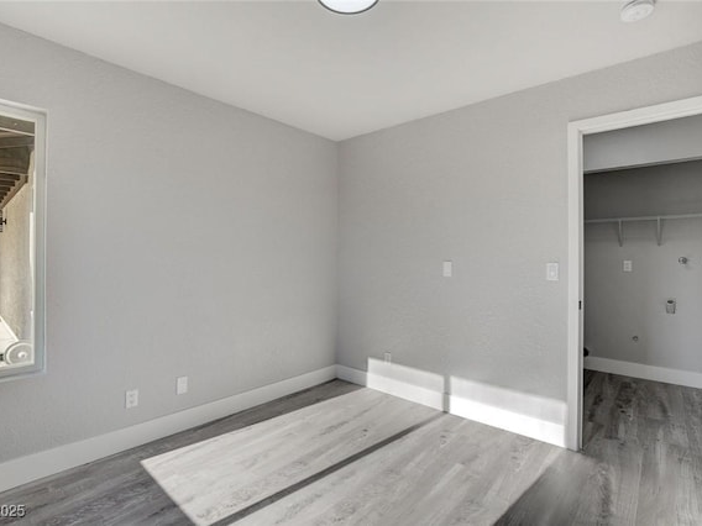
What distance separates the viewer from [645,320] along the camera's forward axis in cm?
426

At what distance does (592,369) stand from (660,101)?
10.7 feet

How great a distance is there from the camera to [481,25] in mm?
2119

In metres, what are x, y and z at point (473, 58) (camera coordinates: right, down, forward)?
(0.78, -1.29, 2.47)

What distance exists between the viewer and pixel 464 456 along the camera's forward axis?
2.60m

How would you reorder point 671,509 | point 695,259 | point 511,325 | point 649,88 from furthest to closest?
point 695,259, point 511,325, point 649,88, point 671,509

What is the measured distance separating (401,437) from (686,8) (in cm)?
302

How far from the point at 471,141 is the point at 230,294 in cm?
236

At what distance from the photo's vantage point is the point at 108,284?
2.54 meters

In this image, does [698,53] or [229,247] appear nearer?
[698,53]

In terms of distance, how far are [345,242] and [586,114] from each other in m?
2.39

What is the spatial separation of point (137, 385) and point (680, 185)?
536 cm

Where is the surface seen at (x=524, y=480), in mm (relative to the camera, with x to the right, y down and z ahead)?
(1023, 1285, 2309)

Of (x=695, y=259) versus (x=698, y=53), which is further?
(x=695, y=259)

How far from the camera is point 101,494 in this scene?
83.8 inches

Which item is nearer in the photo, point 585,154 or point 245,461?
point 245,461

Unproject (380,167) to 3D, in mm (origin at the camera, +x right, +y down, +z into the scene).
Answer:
(287, -946, 3869)

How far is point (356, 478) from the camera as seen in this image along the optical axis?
2.32m

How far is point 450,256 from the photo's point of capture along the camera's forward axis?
3367mm

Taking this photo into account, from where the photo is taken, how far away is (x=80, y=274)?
7.97 ft

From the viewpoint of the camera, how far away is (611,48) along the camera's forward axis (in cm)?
237

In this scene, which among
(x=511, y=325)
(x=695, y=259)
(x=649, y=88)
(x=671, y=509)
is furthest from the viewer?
(x=695, y=259)

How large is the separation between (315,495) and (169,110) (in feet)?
8.98
